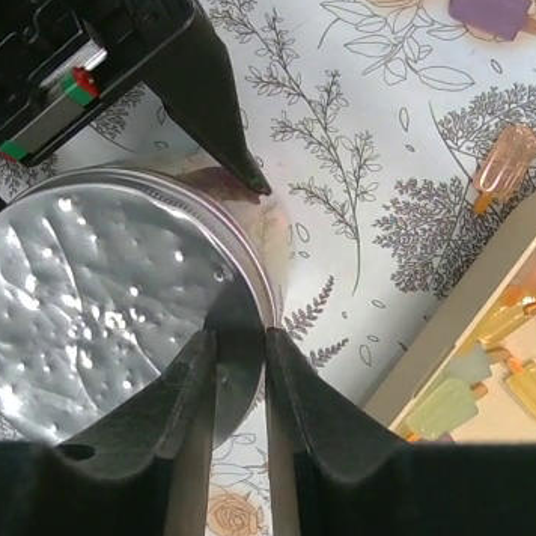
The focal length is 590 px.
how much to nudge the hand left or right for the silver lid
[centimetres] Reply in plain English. The lateral move that lines the hand up with the silver lid is 3.6 cm to the left.
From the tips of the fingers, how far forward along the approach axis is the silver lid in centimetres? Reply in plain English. The remaining forward travel before the fingers are even with the silver lid is 1.4 cm.
